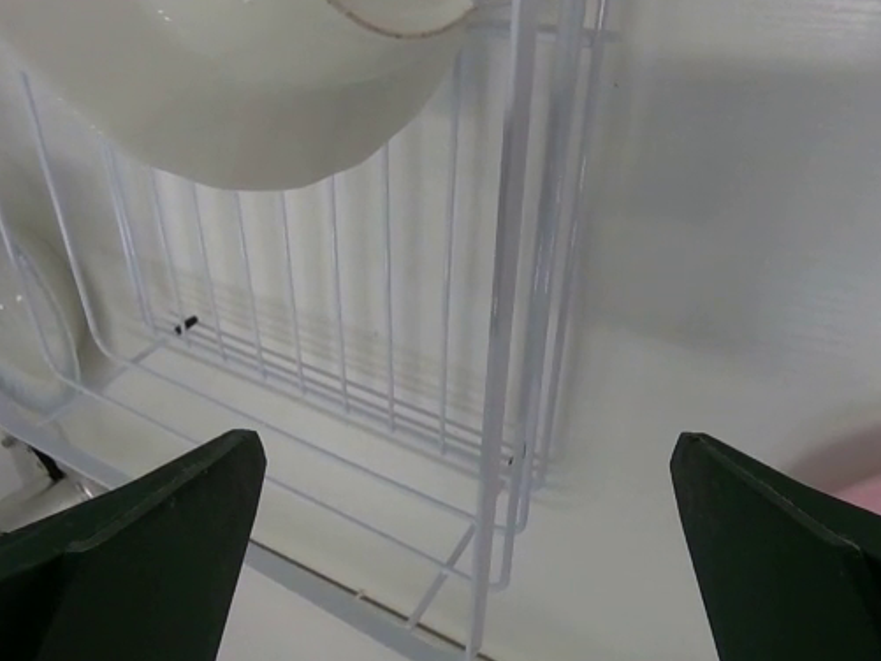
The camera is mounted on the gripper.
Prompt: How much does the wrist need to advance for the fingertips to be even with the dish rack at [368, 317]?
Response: About 16.3 centimeters

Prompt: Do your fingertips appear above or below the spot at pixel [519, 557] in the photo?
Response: Above

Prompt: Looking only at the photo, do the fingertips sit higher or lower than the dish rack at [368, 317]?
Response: Lower

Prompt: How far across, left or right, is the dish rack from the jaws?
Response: Left by 4.9 centimeters

